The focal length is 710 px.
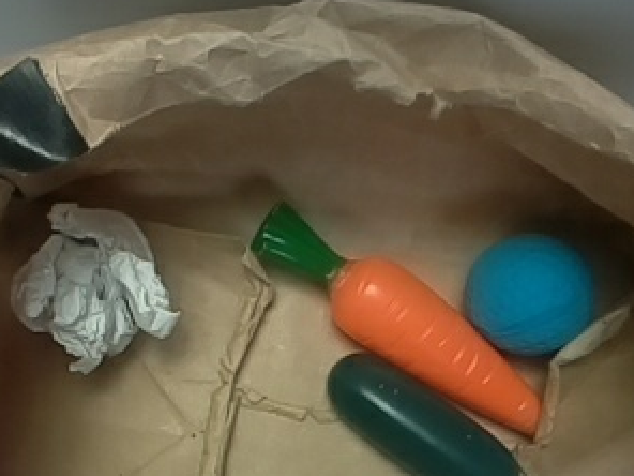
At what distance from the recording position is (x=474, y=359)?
0.237 meters

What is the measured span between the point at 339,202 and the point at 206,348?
70mm

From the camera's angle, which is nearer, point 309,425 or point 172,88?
point 172,88

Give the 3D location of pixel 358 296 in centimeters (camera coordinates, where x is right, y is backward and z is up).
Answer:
(1.4, -23.6, -1.9)

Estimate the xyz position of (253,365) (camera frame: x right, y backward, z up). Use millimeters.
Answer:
(-22, -249, -45)

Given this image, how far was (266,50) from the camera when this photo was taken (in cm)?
16.0

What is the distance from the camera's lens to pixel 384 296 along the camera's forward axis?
0.772 feet

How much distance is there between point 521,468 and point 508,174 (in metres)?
0.098

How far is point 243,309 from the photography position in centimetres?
24.9

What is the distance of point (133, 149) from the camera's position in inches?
9.36

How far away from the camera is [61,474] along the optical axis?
232 mm

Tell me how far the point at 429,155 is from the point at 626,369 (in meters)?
0.100

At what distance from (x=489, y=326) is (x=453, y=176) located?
0.052 m

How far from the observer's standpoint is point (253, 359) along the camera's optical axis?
0.249 m

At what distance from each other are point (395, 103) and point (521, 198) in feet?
0.293

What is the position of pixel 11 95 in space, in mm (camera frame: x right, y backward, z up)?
(-64, -149, 31)

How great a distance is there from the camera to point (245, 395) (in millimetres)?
245

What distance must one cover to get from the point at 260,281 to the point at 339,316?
0.030 m

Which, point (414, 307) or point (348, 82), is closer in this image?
point (348, 82)

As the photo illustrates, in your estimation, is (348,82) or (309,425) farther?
(309,425)

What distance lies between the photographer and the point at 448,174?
249 millimetres
